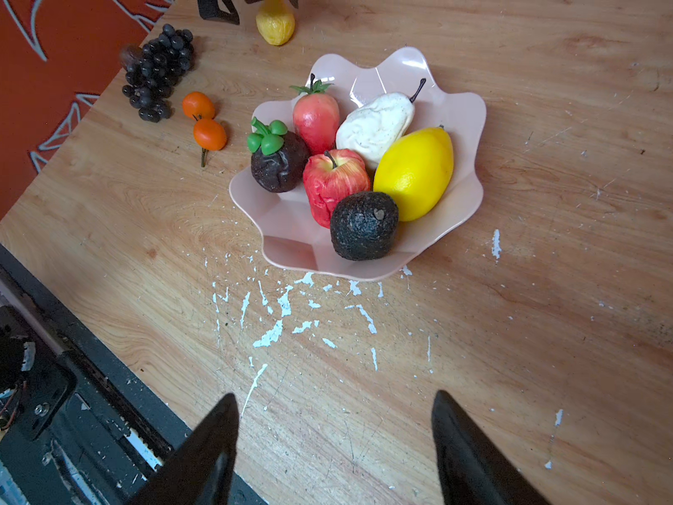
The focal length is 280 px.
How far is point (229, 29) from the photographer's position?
507 millimetres

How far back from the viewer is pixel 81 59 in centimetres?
54.1

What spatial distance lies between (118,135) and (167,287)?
0.316 m

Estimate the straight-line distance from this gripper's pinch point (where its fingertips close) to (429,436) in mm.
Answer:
195

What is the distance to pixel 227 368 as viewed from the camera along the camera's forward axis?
307 millimetres

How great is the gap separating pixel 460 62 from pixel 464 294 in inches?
11.12

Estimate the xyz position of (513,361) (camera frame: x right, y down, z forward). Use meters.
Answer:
(0.152, 0.087, 0.246)

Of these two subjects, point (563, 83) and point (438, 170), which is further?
point (563, 83)

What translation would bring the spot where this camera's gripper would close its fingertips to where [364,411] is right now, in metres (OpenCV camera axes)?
(0.027, 0.088, 0.166)

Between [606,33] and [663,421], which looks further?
[606,33]

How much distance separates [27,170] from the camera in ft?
1.765

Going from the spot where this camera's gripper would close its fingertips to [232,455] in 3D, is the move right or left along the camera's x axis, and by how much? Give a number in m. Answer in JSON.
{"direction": "left", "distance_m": 0.031}

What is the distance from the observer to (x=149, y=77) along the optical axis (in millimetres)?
463

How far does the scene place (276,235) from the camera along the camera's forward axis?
0.954 feet

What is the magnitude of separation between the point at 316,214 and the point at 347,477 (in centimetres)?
22.4

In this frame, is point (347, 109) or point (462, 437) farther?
point (347, 109)

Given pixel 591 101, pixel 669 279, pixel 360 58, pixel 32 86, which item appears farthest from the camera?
pixel 32 86

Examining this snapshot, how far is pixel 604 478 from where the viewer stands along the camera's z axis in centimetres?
21.1

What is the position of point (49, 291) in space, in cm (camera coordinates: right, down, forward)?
(-42.6, 5.3, 42.1)

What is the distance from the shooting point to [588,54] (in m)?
0.317

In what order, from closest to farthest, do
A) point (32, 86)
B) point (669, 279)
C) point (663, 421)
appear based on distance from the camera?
point (663, 421)
point (669, 279)
point (32, 86)

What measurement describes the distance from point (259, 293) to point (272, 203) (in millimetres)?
96

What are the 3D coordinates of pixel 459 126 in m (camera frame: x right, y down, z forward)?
(0.119, -0.114, 0.270)

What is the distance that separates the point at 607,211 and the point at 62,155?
2.640ft

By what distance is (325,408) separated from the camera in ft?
0.888

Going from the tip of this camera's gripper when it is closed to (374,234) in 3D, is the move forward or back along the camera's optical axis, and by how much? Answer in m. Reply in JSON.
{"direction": "forward", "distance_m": 0.117}

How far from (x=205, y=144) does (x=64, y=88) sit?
15.99 inches
